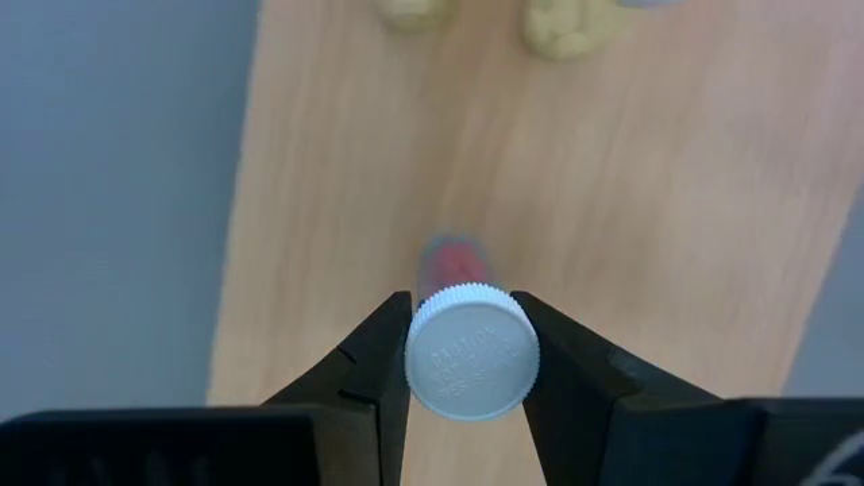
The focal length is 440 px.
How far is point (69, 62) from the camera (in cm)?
17.0
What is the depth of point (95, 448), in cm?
3.5
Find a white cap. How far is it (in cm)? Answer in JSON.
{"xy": [473, 348], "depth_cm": 8.1}
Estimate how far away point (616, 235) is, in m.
0.141
